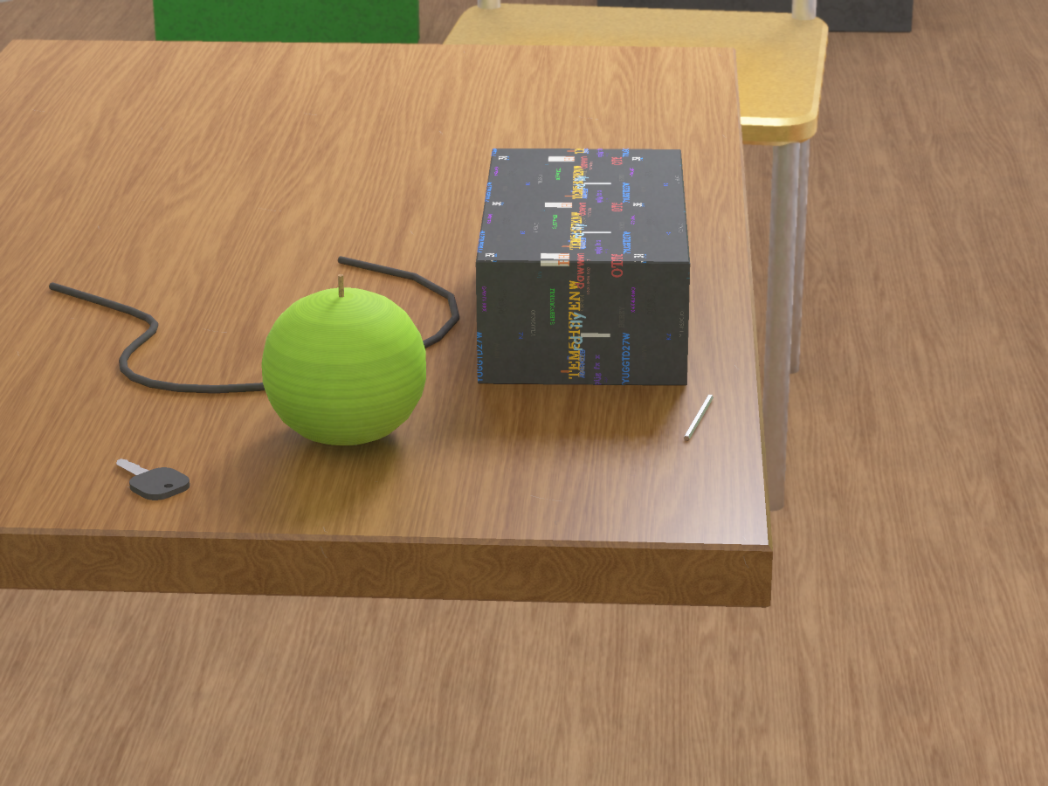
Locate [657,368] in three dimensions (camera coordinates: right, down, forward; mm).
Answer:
(63, -11, 1120)

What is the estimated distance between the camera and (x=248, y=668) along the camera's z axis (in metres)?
2.339

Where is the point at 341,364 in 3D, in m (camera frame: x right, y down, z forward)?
(-0.079, -0.012, 1.026)

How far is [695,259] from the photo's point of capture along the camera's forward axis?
1274 mm

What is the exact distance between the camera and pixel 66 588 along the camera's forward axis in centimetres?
100.5

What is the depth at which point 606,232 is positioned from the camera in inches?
44.59

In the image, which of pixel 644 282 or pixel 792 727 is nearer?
pixel 644 282

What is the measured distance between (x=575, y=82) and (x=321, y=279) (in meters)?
0.378

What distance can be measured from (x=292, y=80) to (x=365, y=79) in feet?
0.161

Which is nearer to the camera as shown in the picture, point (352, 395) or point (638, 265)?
point (352, 395)

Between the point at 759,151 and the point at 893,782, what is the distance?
178.6 centimetres

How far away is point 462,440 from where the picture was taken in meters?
1.071

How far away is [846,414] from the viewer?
2.870m

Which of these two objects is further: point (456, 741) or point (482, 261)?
point (456, 741)

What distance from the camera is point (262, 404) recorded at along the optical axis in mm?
1107

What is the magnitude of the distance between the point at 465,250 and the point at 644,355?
0.203m

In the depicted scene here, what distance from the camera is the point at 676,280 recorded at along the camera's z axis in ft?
3.612
